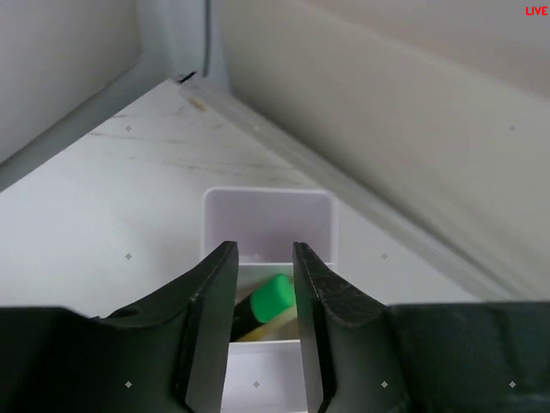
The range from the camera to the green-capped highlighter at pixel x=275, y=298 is 25.0 cm.
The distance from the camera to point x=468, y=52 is 26.5 cm.
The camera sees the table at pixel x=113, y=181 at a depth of 37.1 cm.
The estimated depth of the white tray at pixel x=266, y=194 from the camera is 24.4 cm.
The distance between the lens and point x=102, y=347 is 4.3 cm.
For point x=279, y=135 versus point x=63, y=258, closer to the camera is point x=63, y=258.
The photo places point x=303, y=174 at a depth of 42.6 cm.
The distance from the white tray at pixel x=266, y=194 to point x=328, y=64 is 20.1 cm.
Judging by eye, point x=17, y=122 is 39.4 cm from the camera.
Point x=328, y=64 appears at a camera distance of 36.4 cm.
